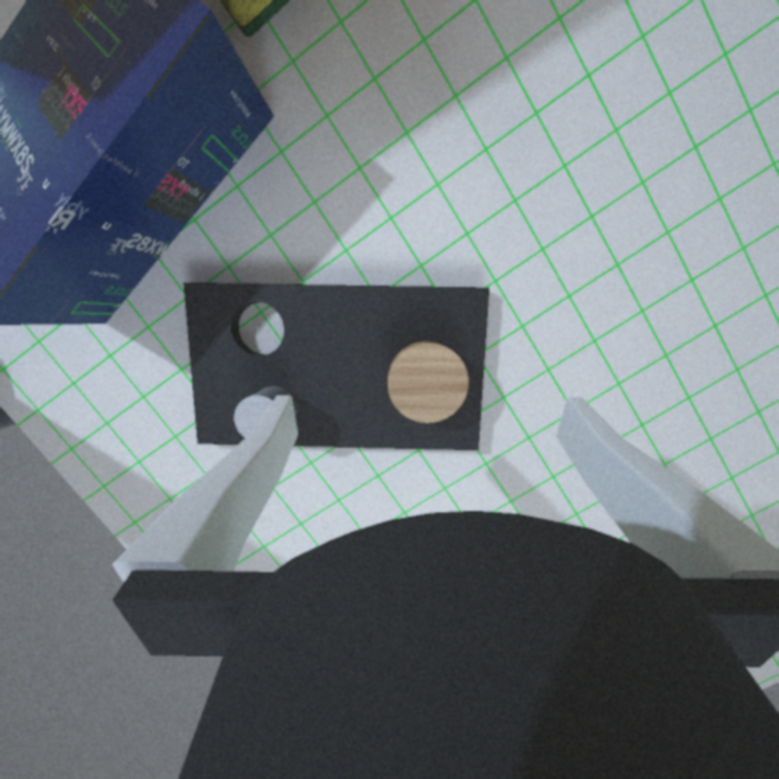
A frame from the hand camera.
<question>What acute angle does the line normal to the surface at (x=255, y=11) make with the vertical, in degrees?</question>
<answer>86</answer>
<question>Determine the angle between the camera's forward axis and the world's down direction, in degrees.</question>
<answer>11</answer>
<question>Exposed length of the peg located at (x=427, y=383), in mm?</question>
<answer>17</answer>
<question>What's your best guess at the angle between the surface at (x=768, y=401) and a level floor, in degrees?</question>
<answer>0</answer>
